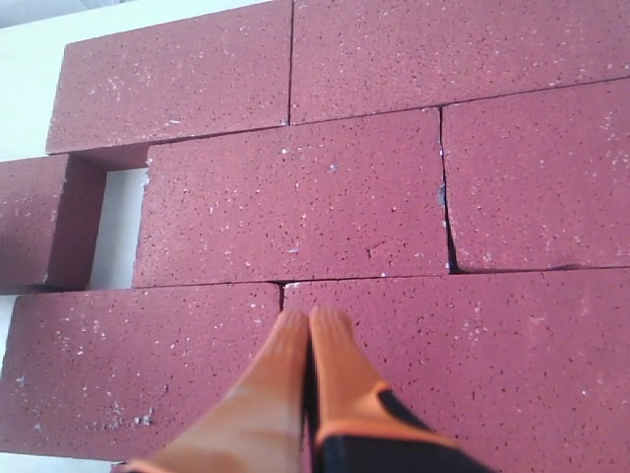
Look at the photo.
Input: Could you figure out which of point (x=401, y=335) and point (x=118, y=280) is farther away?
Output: point (x=118, y=280)
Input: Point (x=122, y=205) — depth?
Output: 0.455 m
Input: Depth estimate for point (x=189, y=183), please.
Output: 0.387 m
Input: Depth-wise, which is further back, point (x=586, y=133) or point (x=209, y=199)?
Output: point (x=209, y=199)
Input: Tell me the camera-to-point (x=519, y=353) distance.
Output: 0.280 m
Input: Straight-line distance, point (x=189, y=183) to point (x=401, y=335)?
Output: 0.202 m
